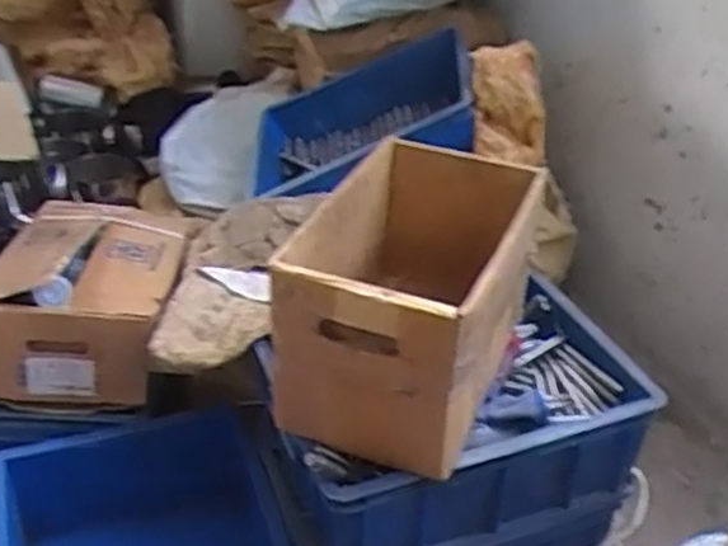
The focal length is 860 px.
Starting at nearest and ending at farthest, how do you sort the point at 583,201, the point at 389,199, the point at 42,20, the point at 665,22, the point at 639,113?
the point at 389,199
the point at 665,22
the point at 639,113
the point at 583,201
the point at 42,20

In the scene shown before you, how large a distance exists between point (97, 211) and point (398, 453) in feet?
2.356

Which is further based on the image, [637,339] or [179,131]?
[179,131]

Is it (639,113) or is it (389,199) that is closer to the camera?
(389,199)

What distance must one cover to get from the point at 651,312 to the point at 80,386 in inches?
34.21

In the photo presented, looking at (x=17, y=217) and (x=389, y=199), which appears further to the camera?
(x=17, y=217)

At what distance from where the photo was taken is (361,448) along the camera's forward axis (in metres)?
0.845

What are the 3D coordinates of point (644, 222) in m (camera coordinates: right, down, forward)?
(0.455, -0.081, 1.376)

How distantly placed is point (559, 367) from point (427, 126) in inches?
16.44

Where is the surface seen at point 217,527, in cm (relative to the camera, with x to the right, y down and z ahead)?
(-17.9, 31.3, 105.7)

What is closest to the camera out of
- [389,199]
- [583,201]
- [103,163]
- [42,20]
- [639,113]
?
[389,199]

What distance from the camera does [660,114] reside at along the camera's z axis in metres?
1.287

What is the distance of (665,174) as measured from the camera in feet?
4.329

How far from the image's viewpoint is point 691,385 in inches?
52.33

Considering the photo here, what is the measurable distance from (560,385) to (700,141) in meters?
0.468

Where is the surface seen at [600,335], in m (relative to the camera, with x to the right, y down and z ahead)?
(0.291, 0.077, 1.048)

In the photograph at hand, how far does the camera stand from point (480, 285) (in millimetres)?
755

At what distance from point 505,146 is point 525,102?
86mm

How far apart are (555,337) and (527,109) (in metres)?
0.360

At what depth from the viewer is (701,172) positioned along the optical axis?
1250mm

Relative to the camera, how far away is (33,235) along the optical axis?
119.3 cm

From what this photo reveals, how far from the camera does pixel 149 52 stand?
192.9 cm

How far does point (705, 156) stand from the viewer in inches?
48.85
